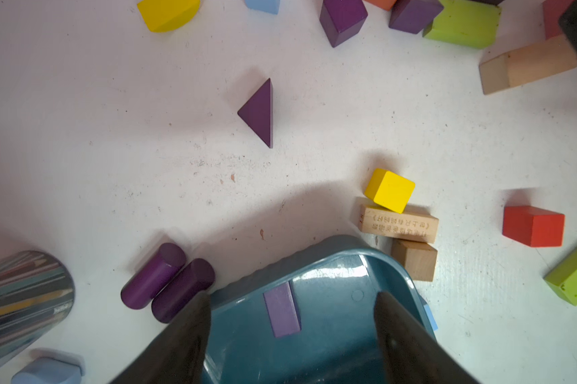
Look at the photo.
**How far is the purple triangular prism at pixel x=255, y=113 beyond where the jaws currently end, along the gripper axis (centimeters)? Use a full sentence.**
The along-axis distance from the fingertips to the purple triangular prism at pixel x=255, y=113 works out to 14.0 cm.

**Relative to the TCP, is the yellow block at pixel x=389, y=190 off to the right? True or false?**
true

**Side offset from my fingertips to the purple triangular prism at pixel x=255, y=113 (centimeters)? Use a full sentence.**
In the left-right direction, the purple triangular prism at pixel x=255, y=113 is displaced from the claw by 3.2 cm to the left.

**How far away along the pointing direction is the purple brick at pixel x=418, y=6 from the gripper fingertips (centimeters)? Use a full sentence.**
Projected onto the approach axis, the distance from the fingertips to the purple brick at pixel x=418, y=6 comes to 16.3 cm.

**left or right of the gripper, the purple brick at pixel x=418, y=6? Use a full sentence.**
Compared with the jaws, the purple brick at pixel x=418, y=6 is off to the right.

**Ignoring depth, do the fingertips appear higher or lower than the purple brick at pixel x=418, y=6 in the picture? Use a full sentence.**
In the picture, the fingertips appear lower than the purple brick at pixel x=418, y=6.

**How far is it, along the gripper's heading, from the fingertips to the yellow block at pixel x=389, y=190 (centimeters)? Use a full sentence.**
Ignoring sideways offset, the yellow block at pixel x=389, y=190 is ahead of the fingertips along the tool axis by 11.6 cm.

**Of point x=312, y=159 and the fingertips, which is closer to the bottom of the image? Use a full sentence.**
The fingertips are nearer the bottom of the image than point x=312, y=159.

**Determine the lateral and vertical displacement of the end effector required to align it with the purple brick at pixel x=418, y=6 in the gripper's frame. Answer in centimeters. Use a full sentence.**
To center the purple brick at pixel x=418, y=6 on the tool axis, the gripper moves 10.3 cm to the right and 12.2 cm up.

